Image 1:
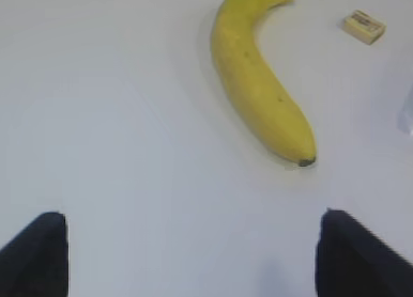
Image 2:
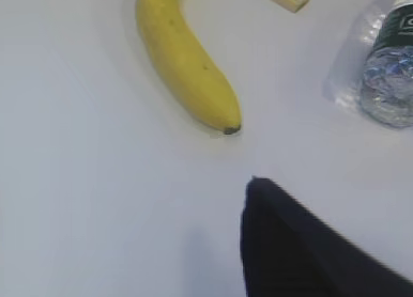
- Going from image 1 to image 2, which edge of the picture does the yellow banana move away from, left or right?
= right
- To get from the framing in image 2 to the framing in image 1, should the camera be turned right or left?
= left
